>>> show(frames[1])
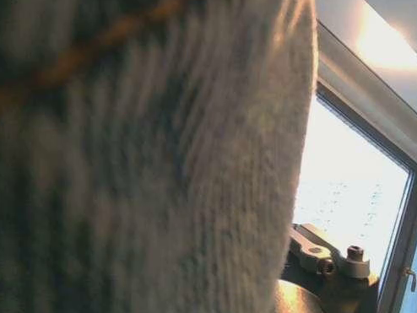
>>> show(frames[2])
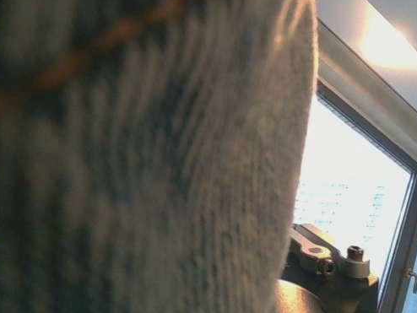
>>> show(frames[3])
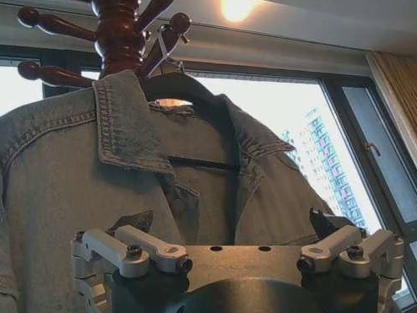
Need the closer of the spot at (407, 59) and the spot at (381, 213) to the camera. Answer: the spot at (381, 213)
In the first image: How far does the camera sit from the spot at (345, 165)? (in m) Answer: 1.92 metres
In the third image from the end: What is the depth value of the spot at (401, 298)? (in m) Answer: 1.89 metres
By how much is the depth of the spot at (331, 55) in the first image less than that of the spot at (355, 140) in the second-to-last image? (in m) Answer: 0.33 metres
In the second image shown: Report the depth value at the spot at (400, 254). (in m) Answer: 1.93 metres
